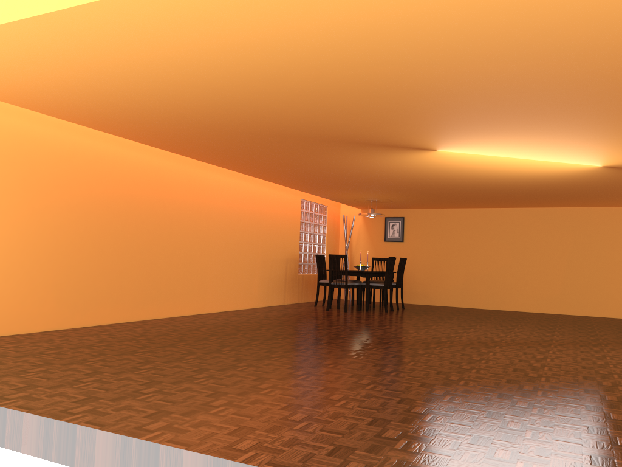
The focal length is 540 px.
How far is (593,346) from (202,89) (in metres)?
4.11

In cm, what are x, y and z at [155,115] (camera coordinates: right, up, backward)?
(-116, 87, -400)

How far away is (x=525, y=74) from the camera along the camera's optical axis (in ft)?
9.43

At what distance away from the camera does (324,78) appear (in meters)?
3.05

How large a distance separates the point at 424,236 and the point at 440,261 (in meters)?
0.52

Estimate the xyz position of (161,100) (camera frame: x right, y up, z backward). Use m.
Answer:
(-1.00, 0.89, -3.61)

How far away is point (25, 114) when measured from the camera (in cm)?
440

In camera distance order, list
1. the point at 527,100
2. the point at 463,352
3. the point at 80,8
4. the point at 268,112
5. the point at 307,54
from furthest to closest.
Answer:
the point at 463,352 → the point at 268,112 → the point at 527,100 → the point at 307,54 → the point at 80,8

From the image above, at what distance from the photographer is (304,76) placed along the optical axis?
3042 millimetres

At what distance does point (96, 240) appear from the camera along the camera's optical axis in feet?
16.7

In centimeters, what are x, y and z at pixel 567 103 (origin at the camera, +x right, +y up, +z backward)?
(158, 81, -333)

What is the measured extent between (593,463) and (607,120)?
258cm

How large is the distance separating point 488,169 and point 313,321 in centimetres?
254

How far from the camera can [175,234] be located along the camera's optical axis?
6.09 m

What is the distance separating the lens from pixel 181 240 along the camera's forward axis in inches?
243

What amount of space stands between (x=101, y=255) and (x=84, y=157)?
935 mm

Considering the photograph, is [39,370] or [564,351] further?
[564,351]

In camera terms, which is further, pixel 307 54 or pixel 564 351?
pixel 564 351

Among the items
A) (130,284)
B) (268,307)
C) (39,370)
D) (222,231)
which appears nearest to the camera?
(39,370)

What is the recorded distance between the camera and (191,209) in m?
6.32

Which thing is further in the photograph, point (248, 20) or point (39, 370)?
point (39, 370)

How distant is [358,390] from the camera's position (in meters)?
2.88

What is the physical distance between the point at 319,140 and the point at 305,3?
2443 millimetres
